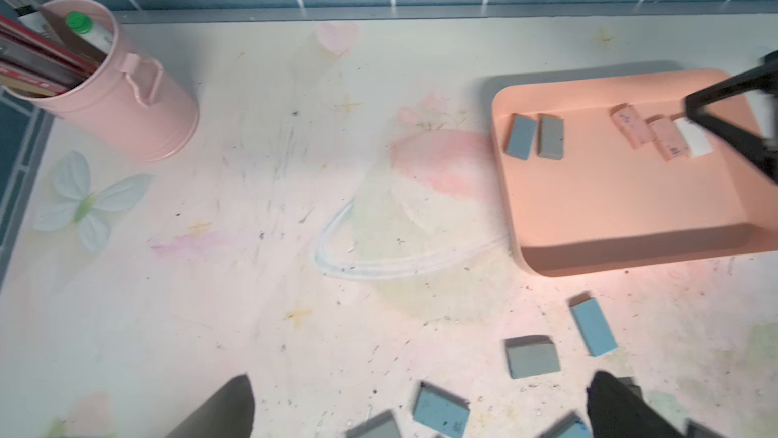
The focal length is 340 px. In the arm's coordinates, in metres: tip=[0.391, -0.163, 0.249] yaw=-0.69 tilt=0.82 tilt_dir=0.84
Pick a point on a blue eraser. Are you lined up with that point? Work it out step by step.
Blue eraser: pixel (591, 322)
Going straight down, the gripper lands at: (408, 337)
Offset right in the image ≈ 0.172 m
Offset up in the image ≈ 0.011 m
Image right, in the arm's axes = (cos(yaw), sin(yaw)) = (cos(-0.69), sin(-0.69)) = (0.771, -0.637)
Image up, in the arm's axes = (-sin(yaw), cos(yaw)) = (0.637, 0.771)
Move = offset right × image right + offset up × image up = 0.172 × (0.771, -0.637) + 0.011 × (0.637, 0.771) = (0.140, -0.101) m
New position = tip + move = (0.391, -0.163) + (0.140, -0.101) = (0.531, -0.264) m
Length of the move = √(0.140² + (-0.101)²) = 0.173 m
Lined up (within 0.02 m)? 0.173 ≥ 0.02, so no
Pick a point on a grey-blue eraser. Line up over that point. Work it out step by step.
Grey-blue eraser: pixel (524, 126)
Going straight down, the gripper lands at: (408, 337)
Offset right in the image ≈ 0.127 m
Offset up in the image ≈ 0.204 m
Image right, in the arm's axes = (cos(yaw), sin(yaw)) = (cos(-0.69), sin(-0.69)) = (0.771, -0.637)
Image up, in the arm's axes = (-sin(yaw), cos(yaw)) = (0.637, 0.771)
Move = offset right × image right + offset up × image up = 0.127 × (0.771, -0.637) + 0.204 × (0.637, 0.771) = (0.228, 0.076) m
New position = tip + move = (0.391, -0.163) + (0.228, 0.076) = (0.619, -0.087) m
Length of the move = √(0.228² + 0.076²) = 0.240 m
Lined up before the move (within 0.02 m)? 0.240 ≥ 0.02, so no
